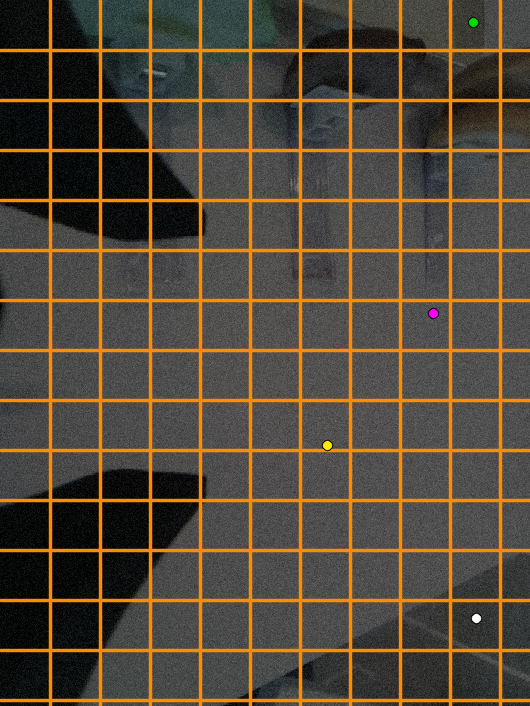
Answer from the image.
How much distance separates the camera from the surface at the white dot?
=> 1860 mm.
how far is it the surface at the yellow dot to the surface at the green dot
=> 393 mm.
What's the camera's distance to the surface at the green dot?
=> 480 mm.
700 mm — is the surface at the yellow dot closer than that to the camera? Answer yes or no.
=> Yes.
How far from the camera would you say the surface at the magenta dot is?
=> 491 mm.
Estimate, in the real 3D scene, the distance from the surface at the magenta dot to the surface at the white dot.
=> 1741 mm.
